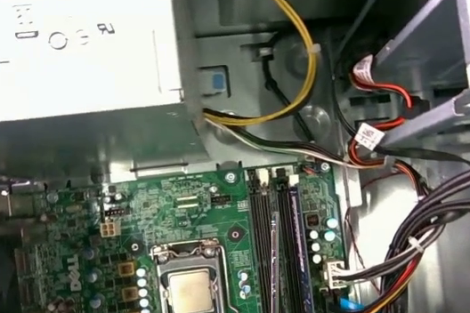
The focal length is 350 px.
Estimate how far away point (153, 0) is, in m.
0.125
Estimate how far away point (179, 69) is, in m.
0.126
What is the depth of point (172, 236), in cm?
26.3
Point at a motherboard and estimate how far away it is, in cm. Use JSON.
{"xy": [149, 273], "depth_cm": 26.0}
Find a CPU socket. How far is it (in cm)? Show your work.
Location: (190, 267)
Edge pixels: (160, 293), (227, 284)
Apparent span = √((227 - 160)² + (293 - 284)²) = 68 px
Physical span ≈ 4.9 cm
Distance from the camera = focal length × physical span / apparent span = 350 × 4.9 / 68 = 25.2 cm
